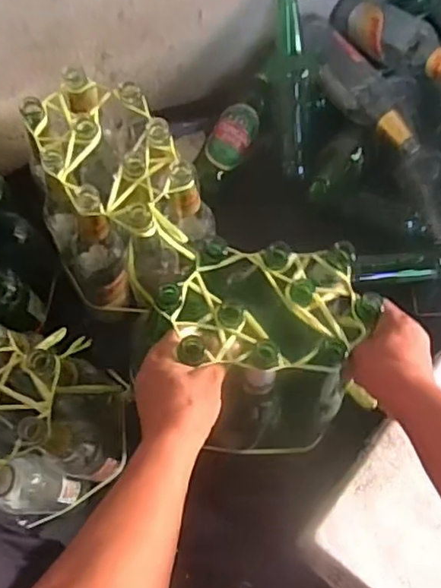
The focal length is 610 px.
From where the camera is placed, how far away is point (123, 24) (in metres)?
0.829

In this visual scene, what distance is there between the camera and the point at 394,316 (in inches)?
23.41

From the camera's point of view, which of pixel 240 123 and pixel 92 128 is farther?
pixel 240 123

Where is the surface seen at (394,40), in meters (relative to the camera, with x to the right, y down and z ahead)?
(0.247, -0.354, 0.902)

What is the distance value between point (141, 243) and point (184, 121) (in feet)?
1.196

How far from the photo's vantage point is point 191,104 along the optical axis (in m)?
1.029

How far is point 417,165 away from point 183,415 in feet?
1.824

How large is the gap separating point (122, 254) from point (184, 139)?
0.978ft

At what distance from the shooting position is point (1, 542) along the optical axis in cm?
37.0

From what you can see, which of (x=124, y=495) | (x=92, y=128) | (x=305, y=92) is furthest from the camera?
(x=305, y=92)

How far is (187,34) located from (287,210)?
0.915 feet

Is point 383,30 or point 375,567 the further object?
point 383,30

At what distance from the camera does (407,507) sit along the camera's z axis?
68.0 centimetres

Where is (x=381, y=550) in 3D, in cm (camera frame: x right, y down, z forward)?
(18.4, 29.3, 66.3)

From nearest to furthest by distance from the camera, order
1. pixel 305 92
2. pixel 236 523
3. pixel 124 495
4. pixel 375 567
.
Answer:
pixel 124 495, pixel 375 567, pixel 236 523, pixel 305 92

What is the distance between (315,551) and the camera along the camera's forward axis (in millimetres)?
663

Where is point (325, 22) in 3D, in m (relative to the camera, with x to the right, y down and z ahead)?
(0.155, -0.397, 0.945)

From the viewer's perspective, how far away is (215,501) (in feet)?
2.683

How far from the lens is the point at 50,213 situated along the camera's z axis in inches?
30.98

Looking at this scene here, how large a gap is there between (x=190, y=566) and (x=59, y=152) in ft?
1.780

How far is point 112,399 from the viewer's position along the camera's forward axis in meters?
0.747

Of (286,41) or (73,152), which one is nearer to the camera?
(73,152)

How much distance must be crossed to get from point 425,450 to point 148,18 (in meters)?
0.653
